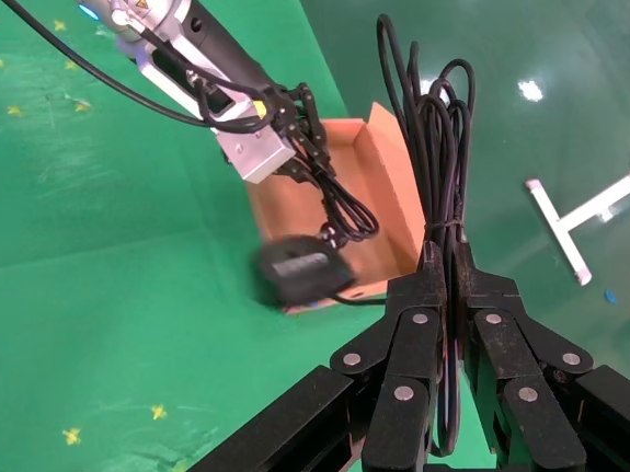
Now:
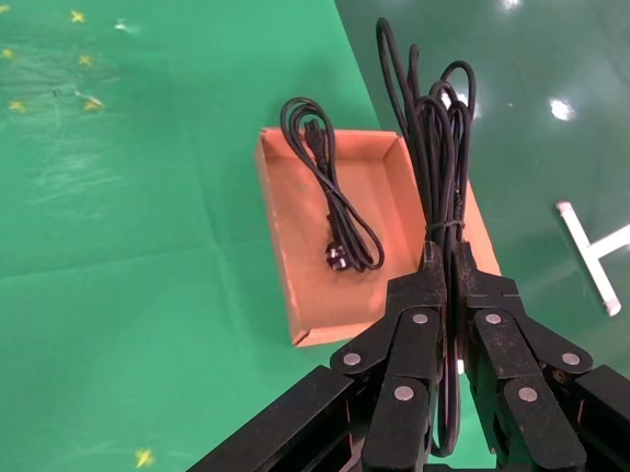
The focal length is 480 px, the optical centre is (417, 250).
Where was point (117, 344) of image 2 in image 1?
[125, 317]
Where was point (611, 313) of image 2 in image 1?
[583, 283]
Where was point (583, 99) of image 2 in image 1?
[548, 78]
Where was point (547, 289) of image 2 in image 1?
[521, 264]
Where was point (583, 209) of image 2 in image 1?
[551, 185]
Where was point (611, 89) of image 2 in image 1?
[575, 67]
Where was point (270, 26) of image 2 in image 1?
[240, 25]
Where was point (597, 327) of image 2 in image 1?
[571, 299]
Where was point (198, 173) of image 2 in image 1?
[185, 164]
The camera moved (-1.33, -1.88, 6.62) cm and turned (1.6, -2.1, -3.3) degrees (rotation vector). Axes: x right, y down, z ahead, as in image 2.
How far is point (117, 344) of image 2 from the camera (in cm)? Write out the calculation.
Match in image 1: (125, 317)
Lens distortion: small
Corrected for the turn = (125, 317) rotated by (-1.6, 2.1, 3.3) degrees = (144, 313)
Parallax in y = 313 - 344 = -31 px
Pixels from centre = 313 - 250 = 63 px
Depth = (focal length × move down - pixels from centre × move ahead) / parallax = (480 × (-1.88) - 63 × 6.62) / (-31) = (-902.4 - 417.06) / (-31) = -1319.46 / (-31) = 42.6 cm
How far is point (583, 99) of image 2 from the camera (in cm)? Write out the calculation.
Match in image 1: (548, 78)
Lens distortion: small
Corrected for the turn = (548, 78) rotated by (-1.6, 2.1, 3.3) degrees = (575, 99)
Parallax in x = 575 - 583 = -8 px, too small to triangulate
Depth ≈ 216.8 cm
